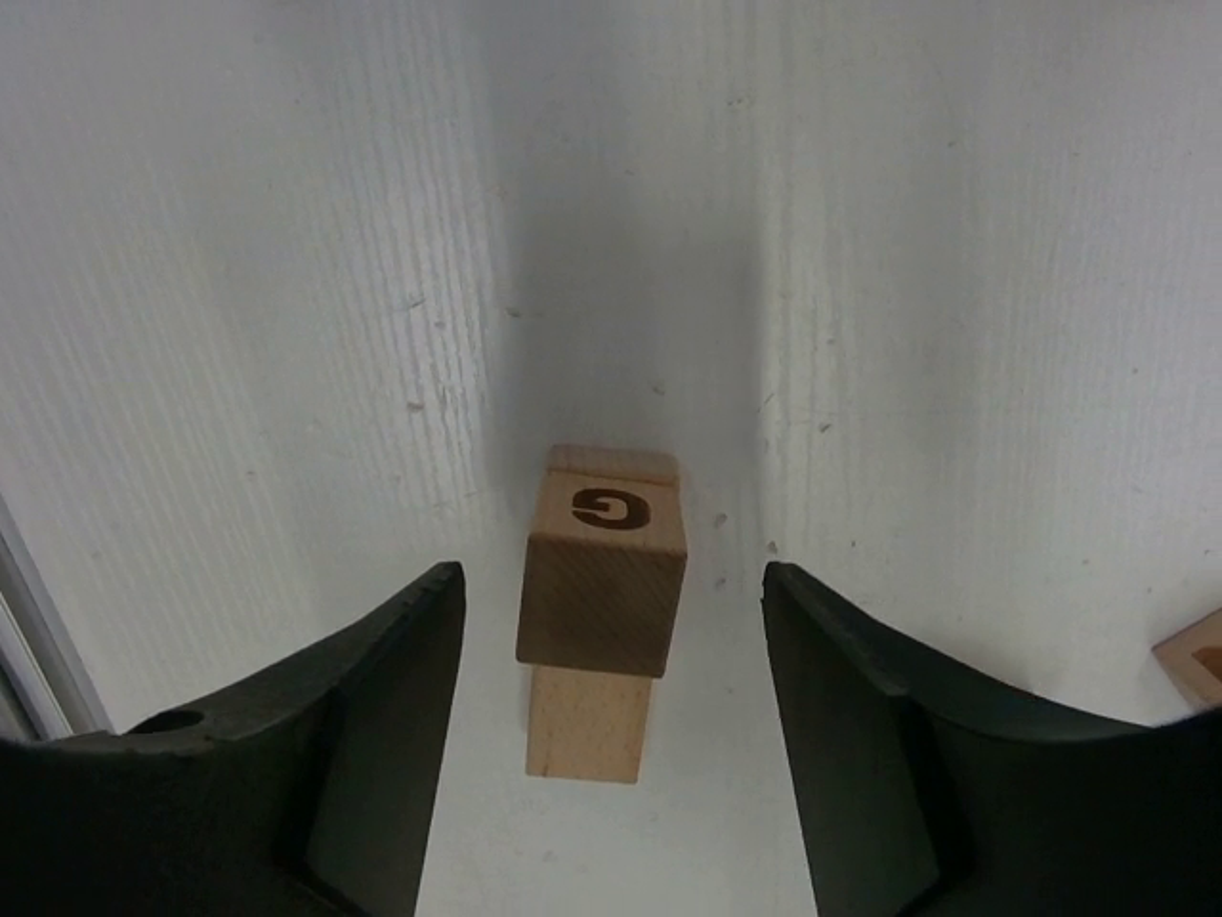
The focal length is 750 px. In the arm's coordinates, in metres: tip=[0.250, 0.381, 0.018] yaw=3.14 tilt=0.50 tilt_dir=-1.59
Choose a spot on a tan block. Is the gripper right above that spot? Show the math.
Tan block: pixel (587, 715)
Going straight down, the gripper lands at: (619, 560)
Gap right in the picture ≈ -0.007 m
Gap up in the picture ≈ -0.039 m
Picture right, in the arm's axes = (cos(yaw), sin(yaw)) = (cos(3.14), sin(3.14)) = (-1.000, 0.002)
Picture up, in the arm's axes = (-sin(yaw), cos(yaw)) = (-0.002, -1.000)
Move = gap right * picture right + gap up * picture up = -0.007 * (-1.000, 0.002) + (-0.039) * (-0.002, -1.000) = (0.007, 0.039) m
New position = tip + move = (0.250, 0.381) + (0.007, 0.039) = (0.257, 0.420) m
Distance to move = sqrt(0.007^2 + 0.039^2) = 0.040 m
Lined up (within 0.02 m)? 0.040 >= 0.02, so no
